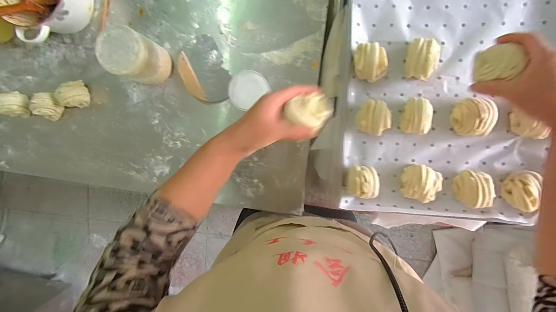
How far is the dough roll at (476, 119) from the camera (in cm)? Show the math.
Opposite edges: (449, 116), (498, 116)
Actual span ~ 9.2 cm
Span in pixels = 498 - 449 = 49 px
Focal length ~ 240 px
Depth = focal length * actual span / span in pixels = 240 * 9.2 / 49 = 45.1 cm
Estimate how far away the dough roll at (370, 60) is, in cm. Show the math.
Opposite edges: (370, 42), (370, 82)
Actual span ~ 7.7 cm
Span in pixels = 82 - 42 = 40 px
Depth = focal length * actual span / span in pixels = 240 * 7.7 / 40 = 46.2 cm
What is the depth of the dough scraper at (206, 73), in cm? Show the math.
Opposite edges: (192, 39), (222, 102)
Actual span ~ 16.7 cm
Span in pixels = sqrt((222 - 192)**2 + (102 - 39)**2) = 70 px
Depth = focal length * actual span / span in pixels = 240 * 16.7 / 70 = 57.3 cm
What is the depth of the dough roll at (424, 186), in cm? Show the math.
Opposite edges: (400, 183), (442, 183)
Actual span ~ 8.3 cm
Span in pixels = 442 - 400 = 42 px
Depth = focal length * actual span / span in pixels = 240 * 8.3 / 42 = 47.4 cm
